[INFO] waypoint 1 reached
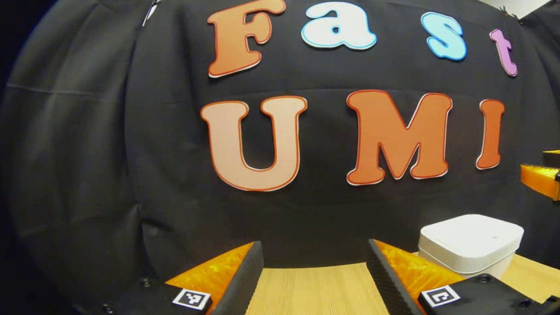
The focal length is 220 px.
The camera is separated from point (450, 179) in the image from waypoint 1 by 53.3 centimeters.
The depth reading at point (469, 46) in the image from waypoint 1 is 44.2 centimeters.
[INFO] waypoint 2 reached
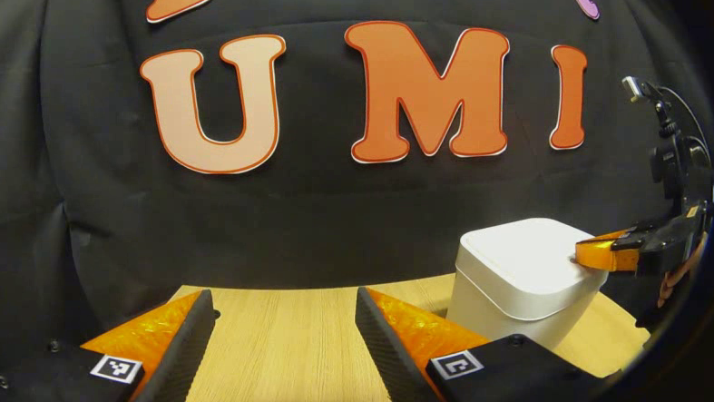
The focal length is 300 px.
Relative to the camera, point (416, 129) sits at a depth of 54.2 centimeters.
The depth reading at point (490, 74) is 51.1 centimeters.
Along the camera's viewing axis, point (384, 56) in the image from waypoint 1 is 51.4 centimeters out.
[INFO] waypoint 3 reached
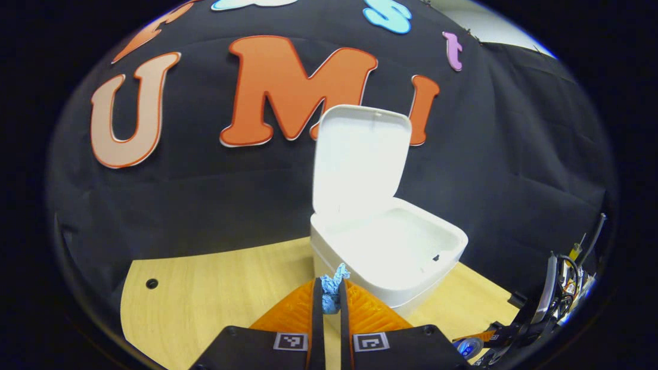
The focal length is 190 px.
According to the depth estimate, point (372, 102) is 49.1 centimeters from the camera.
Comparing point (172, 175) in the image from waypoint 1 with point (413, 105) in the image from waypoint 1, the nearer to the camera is point (413, 105) in the image from waypoint 1.
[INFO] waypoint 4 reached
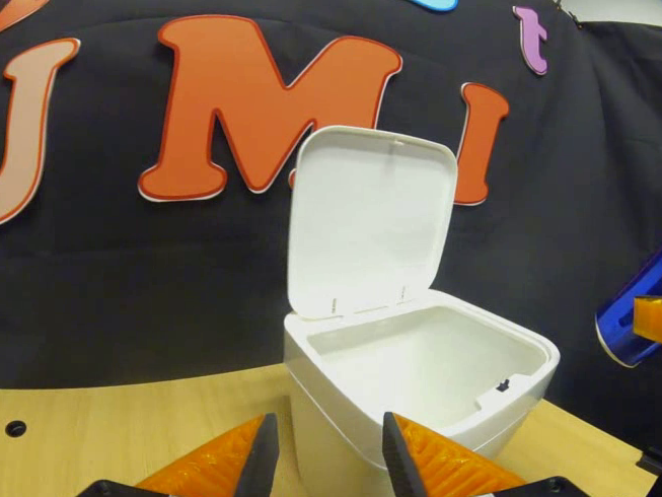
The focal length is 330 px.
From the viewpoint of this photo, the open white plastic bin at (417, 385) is 37.5 centimeters away.
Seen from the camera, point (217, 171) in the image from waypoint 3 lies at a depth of 38.2 centimeters.
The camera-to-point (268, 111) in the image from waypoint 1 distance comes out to 57.0 centimeters.
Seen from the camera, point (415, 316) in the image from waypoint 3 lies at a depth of 31.8 centimeters.
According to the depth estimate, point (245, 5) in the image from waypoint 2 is 39.5 centimeters from the camera.
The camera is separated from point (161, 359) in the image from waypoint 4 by 45.5 centimeters.
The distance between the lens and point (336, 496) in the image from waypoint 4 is 23.2 centimeters.
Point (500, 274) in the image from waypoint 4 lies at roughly 75.3 centimeters from the camera.
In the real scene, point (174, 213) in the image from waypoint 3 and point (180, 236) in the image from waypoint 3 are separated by 8.9 centimeters, point to point.
